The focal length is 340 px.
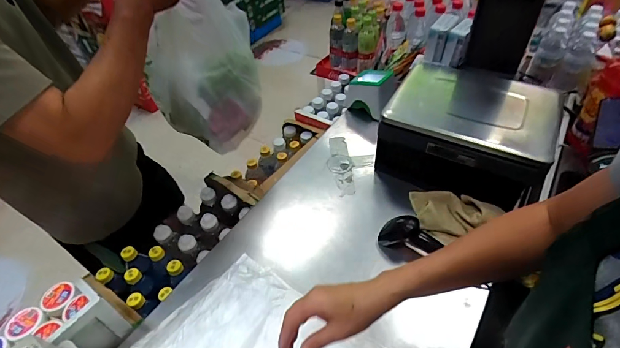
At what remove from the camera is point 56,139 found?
49.0cm

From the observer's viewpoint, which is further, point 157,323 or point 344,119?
point 344,119

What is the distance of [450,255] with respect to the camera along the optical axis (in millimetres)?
401

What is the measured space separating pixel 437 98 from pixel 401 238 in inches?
15.74

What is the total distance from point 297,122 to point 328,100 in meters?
0.189

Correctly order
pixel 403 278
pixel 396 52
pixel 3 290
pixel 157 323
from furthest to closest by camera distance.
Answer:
pixel 3 290 > pixel 396 52 > pixel 157 323 > pixel 403 278

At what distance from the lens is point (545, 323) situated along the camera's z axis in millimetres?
264

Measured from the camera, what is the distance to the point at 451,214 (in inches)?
28.40

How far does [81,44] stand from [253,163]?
206.3 cm

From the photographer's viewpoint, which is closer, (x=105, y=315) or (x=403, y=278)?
(x=403, y=278)

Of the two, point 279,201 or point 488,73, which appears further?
point 488,73

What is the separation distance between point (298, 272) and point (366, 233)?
171mm

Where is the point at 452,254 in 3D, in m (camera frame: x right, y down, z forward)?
(0.166, 0.094, 0.400)

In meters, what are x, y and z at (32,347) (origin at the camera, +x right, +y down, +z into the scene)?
(-0.362, 0.227, 0.449)

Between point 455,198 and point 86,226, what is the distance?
33.68 inches

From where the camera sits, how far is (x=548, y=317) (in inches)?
10.25

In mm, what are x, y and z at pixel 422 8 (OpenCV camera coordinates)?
(435, -642, 1337)

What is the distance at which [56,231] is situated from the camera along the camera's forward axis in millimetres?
797

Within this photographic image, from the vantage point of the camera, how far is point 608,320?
206 mm

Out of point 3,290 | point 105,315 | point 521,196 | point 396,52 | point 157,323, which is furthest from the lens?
point 3,290

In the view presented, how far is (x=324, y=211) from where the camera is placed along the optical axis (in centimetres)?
78.8

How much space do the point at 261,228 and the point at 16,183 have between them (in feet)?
1.562

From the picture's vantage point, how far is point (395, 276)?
40.2cm
